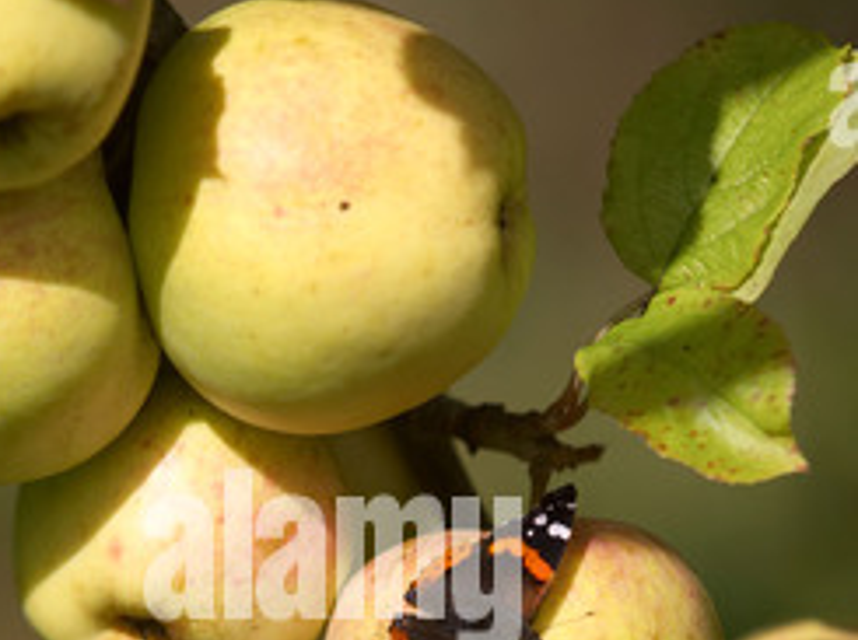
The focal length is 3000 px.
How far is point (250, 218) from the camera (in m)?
0.503
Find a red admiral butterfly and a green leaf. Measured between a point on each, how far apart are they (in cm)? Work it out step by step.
Red admiral butterfly: at (436, 638), depth ≈ 51.1 cm
Green leaf: at (698, 386), depth ≈ 50.4 cm
Gap in the image plane ≈ 6.1 cm
Depth gap = 51.1 − 50.4 = 0.7 cm
Distance = √(gap in the image plane² + depth gap²) = √(6.1² + 0.7²) = 6.1 cm
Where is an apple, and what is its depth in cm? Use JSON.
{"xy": [327, 211], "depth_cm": 50.2}
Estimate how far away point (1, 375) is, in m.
0.505
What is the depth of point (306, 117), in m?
0.503
